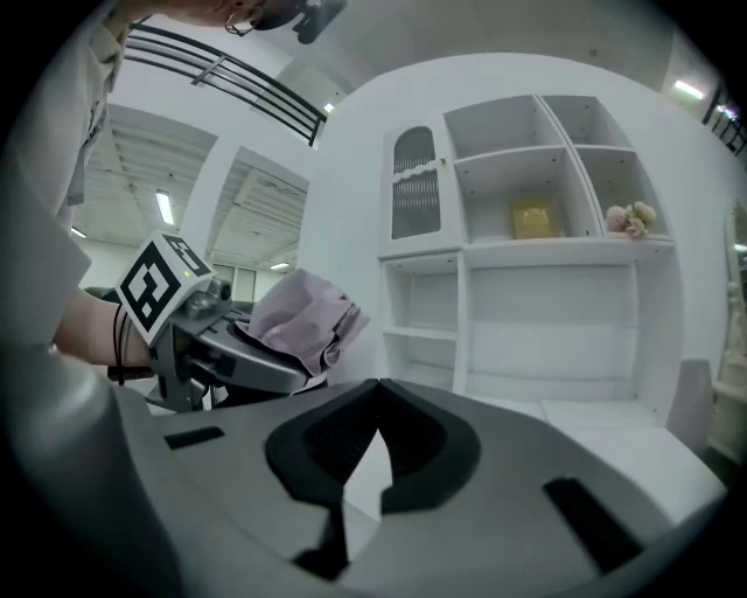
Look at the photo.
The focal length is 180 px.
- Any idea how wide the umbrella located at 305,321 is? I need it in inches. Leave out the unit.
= 3.3
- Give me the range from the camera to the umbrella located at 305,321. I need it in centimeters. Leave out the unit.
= 13.5
